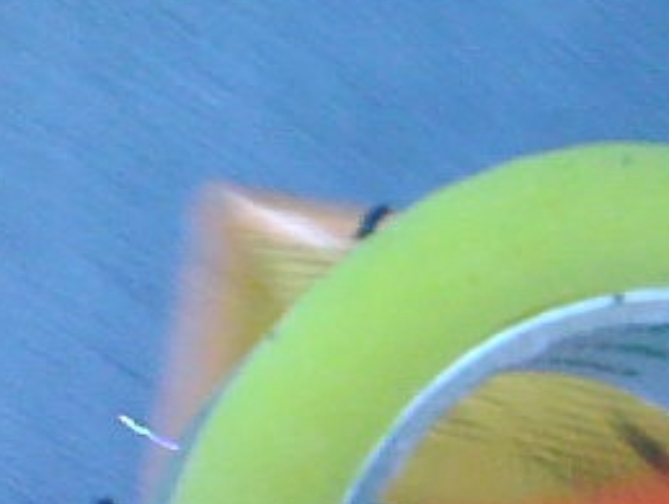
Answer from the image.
**Give the depth of the surface at column 112, row 280 relative to the camera. Round it.**
around 43cm

**Estimate the camera's range to the surface at column 504, row 115. Round it.**
around 48cm

**Need depth of the surface at column 582, row 474 from the camera. Round it.**
around 39cm

**Estimate the distance between the camera and the surface at column 337, row 151. Round it.**
around 46cm

**What is the distance between the camera and the surface at column 135, row 249? Round it.**
around 44cm

**How big is the depth gap between the surface at column 99, row 430 and the surface at column 388, row 314? Round it.**
around 30cm

**Please determine how far apart the surface at column 388, row 314 and the surface at column 504, row 115 are. Round it.**
around 39cm

